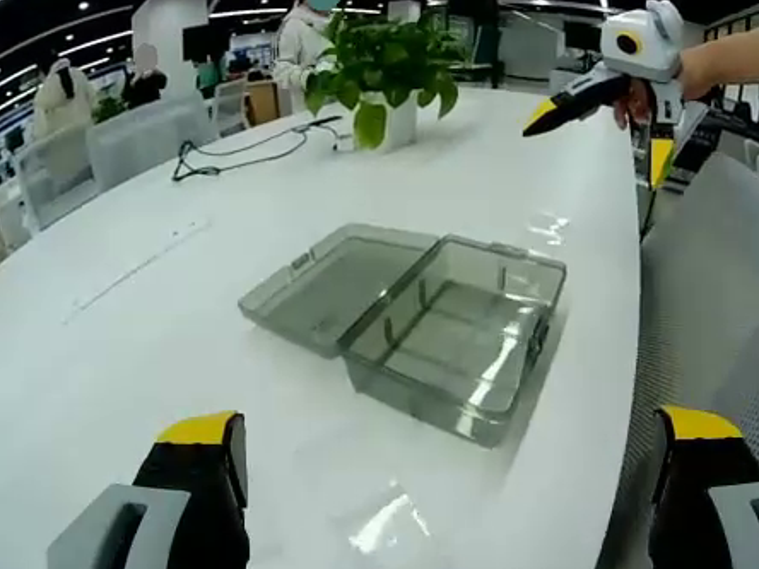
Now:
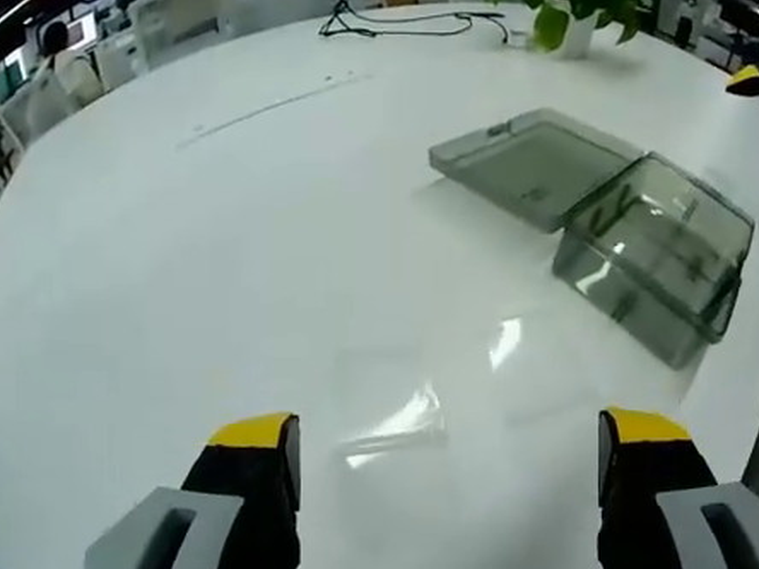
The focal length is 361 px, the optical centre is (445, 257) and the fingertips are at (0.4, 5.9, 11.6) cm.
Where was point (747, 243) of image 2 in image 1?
[558, 290]
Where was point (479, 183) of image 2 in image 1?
[278, 326]
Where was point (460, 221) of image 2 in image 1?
[275, 360]
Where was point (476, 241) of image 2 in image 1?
[288, 377]
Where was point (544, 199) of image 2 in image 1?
[330, 327]
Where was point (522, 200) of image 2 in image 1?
[312, 333]
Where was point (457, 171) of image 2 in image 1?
[262, 319]
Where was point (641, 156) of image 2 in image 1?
[435, 244]
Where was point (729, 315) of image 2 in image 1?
[525, 381]
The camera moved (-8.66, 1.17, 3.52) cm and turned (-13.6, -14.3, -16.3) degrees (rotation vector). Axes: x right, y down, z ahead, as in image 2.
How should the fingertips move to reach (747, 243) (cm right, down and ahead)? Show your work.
Same point in image 1: (558, 290)
Lens distortion: too large to triangulate
Depth ≈ 20.3 cm
Right of the camera ≈ 23.1 cm
Down from the camera ≈ -1.1 cm
Offset = (right, down, depth) - fingertips = (23.1, -1.1, 20.3) - (0.4, 5.9, 11.6) = (22.7, -7.0, 8.7) cm
Would the fingertips close on that exact spot? no
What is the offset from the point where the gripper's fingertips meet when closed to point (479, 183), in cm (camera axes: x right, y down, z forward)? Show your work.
Same point in image 1: (278, 326)
Lens distortion: too large to triangulate
Depth ≈ 24.0 cm
Right of the camera = (x - centre x) · depth / focal length = (479 - 445) · 24.0 / 361 = 2.3 cm
Down from the camera = (y - centre y) · depth / focal length = (183 - 257) · 24.0 / 361 = -4.9 cm
Offset = (right, down, depth) - fingertips = (2.3, -4.9, 24.0) - (0.4, 5.9, 11.6) = (1.9, -10.8, 12.4) cm
Would the fingertips close on that exact spot? no
